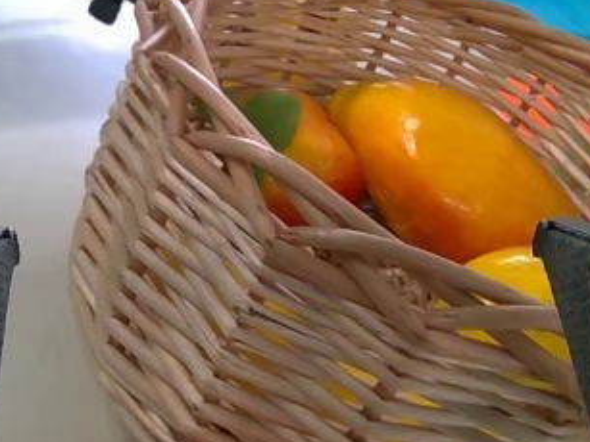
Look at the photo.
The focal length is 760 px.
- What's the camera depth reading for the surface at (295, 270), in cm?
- 15.8 centimeters
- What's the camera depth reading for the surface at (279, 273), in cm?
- 16.0 centimeters
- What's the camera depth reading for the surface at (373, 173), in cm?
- 29.1 centimeters
